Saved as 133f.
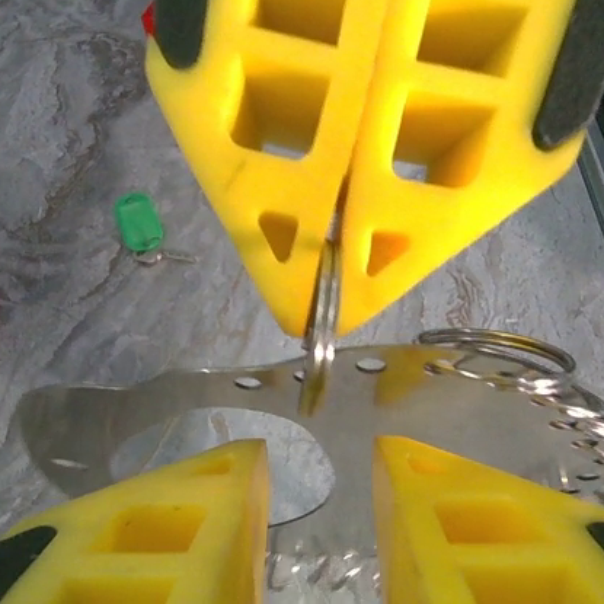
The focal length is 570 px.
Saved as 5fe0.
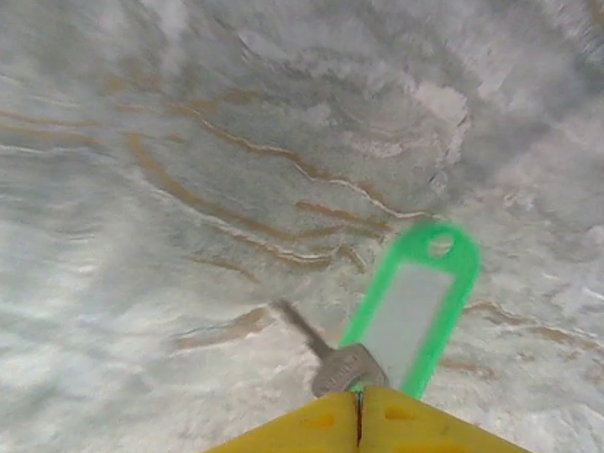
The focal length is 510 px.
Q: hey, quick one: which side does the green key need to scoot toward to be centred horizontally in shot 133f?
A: Right.
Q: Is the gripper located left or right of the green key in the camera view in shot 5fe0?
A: Left.
